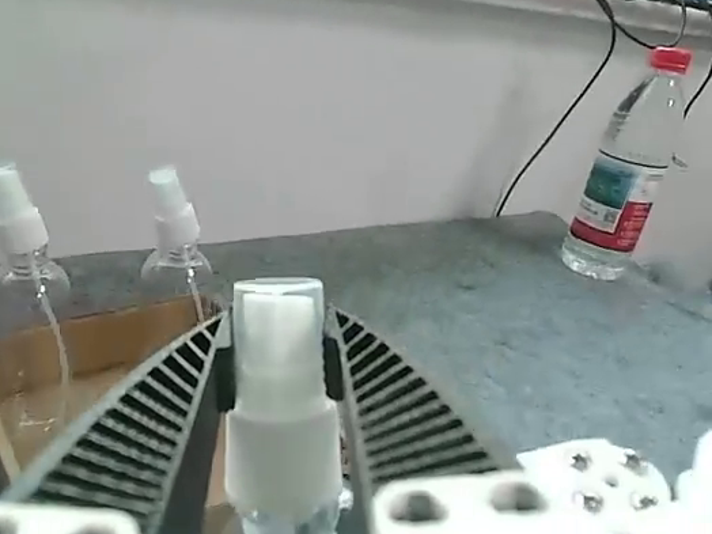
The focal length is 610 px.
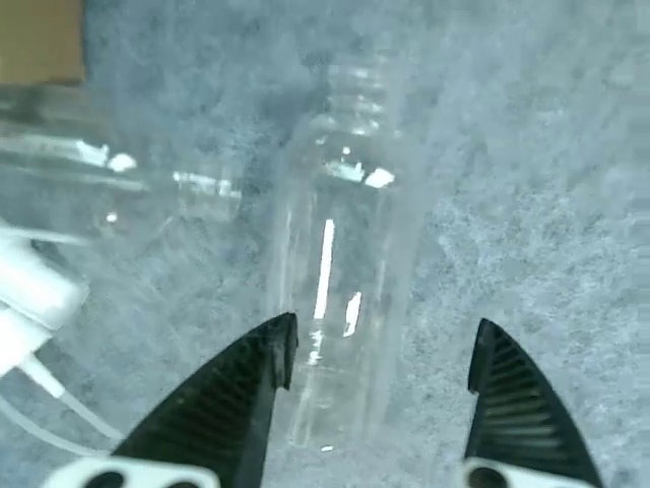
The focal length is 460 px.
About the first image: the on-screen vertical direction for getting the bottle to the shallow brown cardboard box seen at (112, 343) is down
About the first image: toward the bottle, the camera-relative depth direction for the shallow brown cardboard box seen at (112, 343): farther
